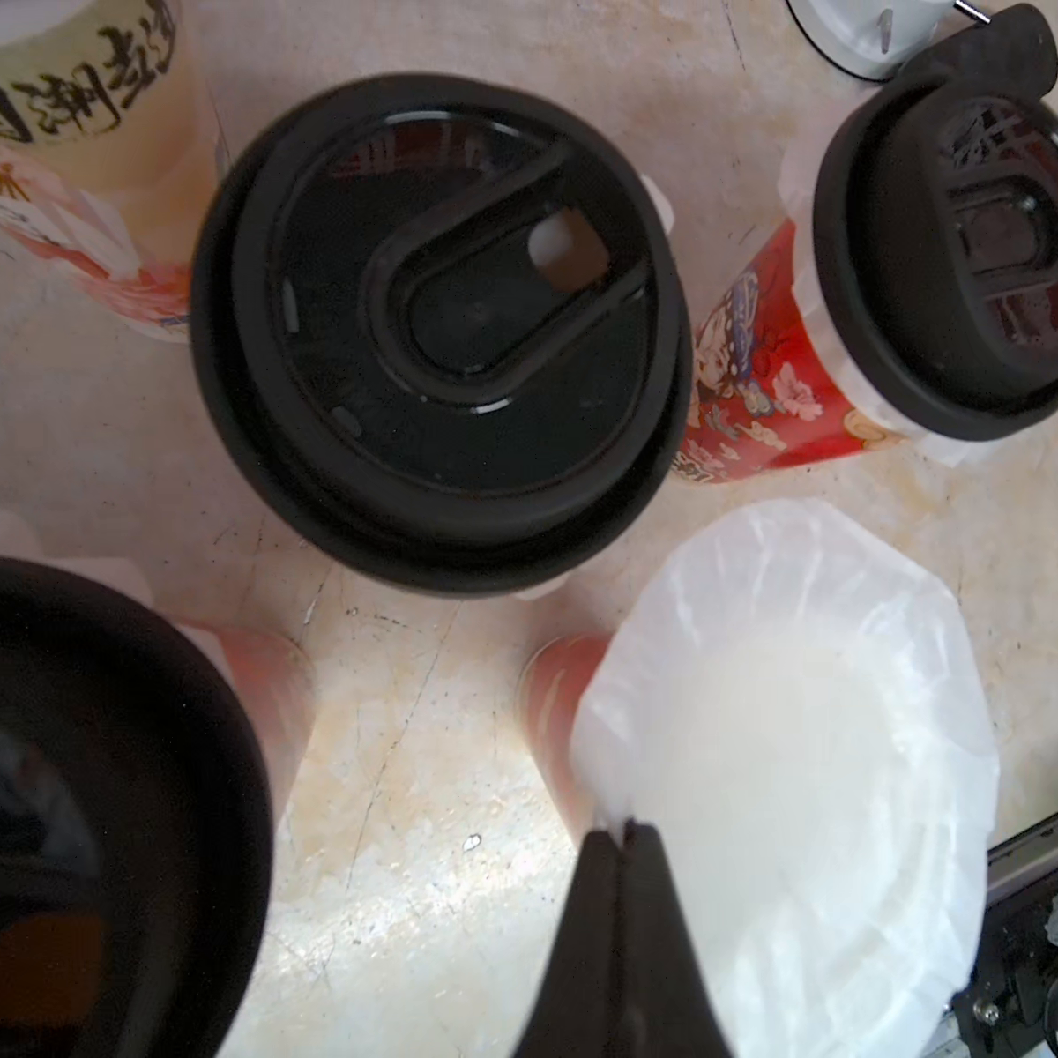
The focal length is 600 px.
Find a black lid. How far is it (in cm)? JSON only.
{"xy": [445, 368], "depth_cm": 9.7}
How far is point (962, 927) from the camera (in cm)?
12.7
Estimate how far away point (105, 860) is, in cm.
7.2
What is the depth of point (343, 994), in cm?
23.7
